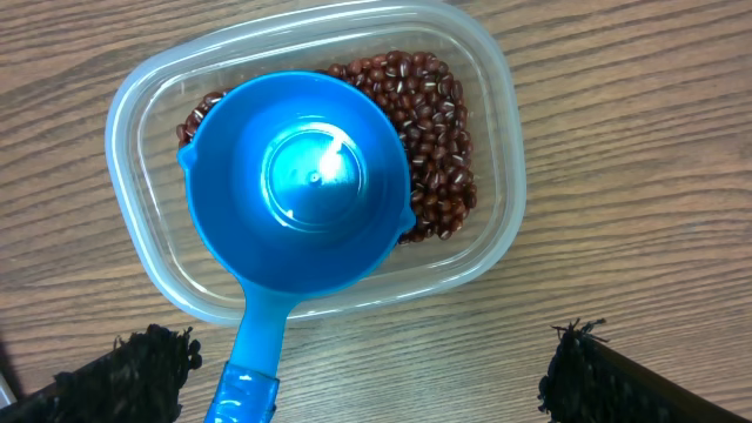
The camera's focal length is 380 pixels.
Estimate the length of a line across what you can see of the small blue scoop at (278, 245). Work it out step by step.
Actual size ≈ 7.4 cm
Edges: (212, 253), (401, 233)
Size in the image = √((401 - 212)² + (253 - 233)²) = 190 px
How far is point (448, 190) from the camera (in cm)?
17.7
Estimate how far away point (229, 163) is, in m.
0.166
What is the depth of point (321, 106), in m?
0.163
